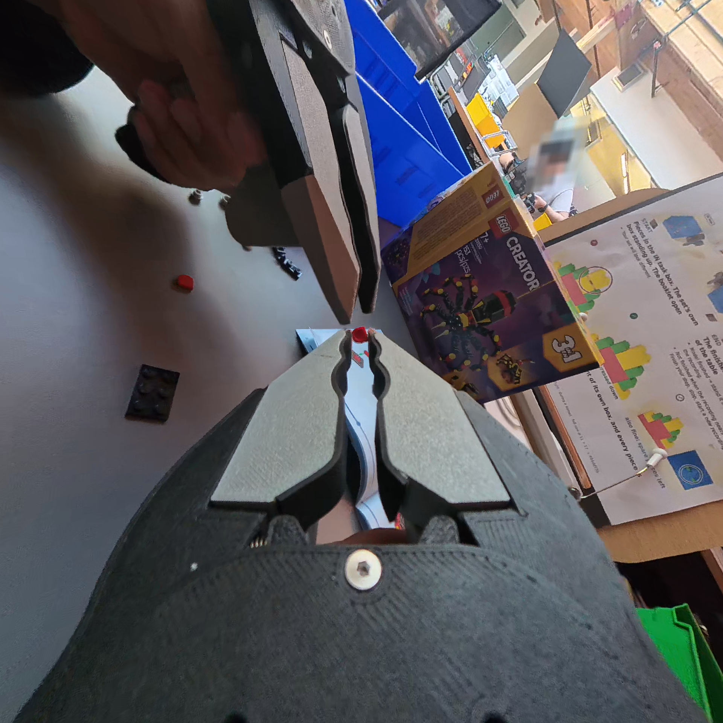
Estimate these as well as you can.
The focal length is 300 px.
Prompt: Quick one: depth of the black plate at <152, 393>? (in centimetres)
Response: Roughly 14.1 centimetres.

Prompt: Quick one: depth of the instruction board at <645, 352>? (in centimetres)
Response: Roughly 30.1 centimetres.

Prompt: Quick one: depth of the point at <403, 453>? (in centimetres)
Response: Roughly 7.5 centimetres.

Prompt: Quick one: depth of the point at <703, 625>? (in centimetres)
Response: Roughly 129.6 centimetres.

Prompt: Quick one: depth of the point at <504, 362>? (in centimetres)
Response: Roughly 27.3 centimetres.

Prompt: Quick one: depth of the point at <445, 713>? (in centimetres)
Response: Roughly 3.7 centimetres.

